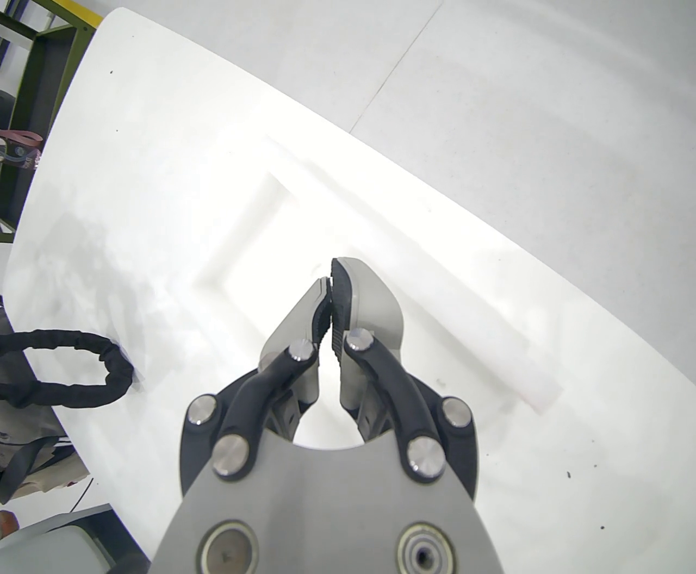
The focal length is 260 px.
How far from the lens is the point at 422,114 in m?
0.75

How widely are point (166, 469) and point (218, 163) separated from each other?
0.37 m

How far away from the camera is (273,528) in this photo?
0.05 m

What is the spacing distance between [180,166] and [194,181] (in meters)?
0.03

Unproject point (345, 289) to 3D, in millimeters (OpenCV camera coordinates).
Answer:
(3, 5, 103)

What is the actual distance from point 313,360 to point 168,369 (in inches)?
11.78

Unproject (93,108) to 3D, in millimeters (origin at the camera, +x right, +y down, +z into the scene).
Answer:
(-349, -244, 345)

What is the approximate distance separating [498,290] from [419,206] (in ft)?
0.28

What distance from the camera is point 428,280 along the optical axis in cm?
16.8

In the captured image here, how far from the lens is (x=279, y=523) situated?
0.155ft

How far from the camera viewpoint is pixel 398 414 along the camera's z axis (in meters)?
0.07

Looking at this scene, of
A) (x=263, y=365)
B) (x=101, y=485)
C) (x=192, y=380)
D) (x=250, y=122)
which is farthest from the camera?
(x=101, y=485)

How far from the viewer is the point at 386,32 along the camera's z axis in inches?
30.59

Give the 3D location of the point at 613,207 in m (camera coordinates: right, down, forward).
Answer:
(0.720, -0.185, 0.610)

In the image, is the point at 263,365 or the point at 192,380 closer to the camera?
the point at 263,365

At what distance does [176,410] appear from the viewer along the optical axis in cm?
29.8

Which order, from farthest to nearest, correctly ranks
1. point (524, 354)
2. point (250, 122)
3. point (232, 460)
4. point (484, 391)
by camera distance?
point (250, 122) → point (484, 391) → point (524, 354) → point (232, 460)

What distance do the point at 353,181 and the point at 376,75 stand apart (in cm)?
81.1

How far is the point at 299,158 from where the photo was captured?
0.23m

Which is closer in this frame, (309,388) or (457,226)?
(309,388)

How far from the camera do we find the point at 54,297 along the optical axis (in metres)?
0.38

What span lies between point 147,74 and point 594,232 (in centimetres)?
97.5

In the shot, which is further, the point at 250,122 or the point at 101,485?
the point at 101,485
